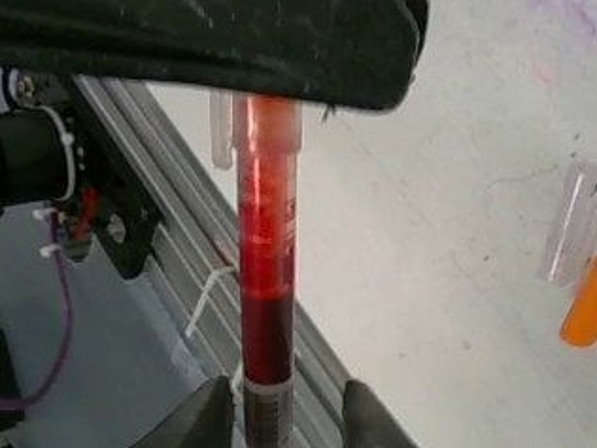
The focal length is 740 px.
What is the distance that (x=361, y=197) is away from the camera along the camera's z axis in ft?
1.06

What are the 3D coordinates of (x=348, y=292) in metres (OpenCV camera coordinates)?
(0.023, 0.032, 0.341)

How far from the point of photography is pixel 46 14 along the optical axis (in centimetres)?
10.5

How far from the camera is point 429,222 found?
0.974ft

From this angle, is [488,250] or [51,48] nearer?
[51,48]

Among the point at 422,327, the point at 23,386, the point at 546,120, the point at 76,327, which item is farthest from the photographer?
the point at 23,386

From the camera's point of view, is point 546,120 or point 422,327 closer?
point 546,120

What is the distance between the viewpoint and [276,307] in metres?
0.12

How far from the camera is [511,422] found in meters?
0.28

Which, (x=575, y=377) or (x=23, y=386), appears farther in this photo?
(x=23, y=386)

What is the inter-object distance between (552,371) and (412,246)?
7.7 cm

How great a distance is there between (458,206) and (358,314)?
0.263ft

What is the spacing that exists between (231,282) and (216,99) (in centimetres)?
10.4

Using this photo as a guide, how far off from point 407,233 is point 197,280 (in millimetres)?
181

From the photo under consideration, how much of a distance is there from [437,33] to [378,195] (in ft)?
0.23

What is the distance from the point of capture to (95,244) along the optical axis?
0.55 meters

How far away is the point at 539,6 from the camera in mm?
246

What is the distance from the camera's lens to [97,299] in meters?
0.57

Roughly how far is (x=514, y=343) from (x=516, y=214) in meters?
0.05

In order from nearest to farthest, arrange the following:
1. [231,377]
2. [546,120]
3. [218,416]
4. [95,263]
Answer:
[218,416], [546,120], [231,377], [95,263]

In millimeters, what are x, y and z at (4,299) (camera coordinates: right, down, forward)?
(-297, 77, 750)

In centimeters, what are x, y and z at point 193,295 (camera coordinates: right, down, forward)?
(-6.5, 4.5, 45.9)

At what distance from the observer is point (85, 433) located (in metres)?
0.66
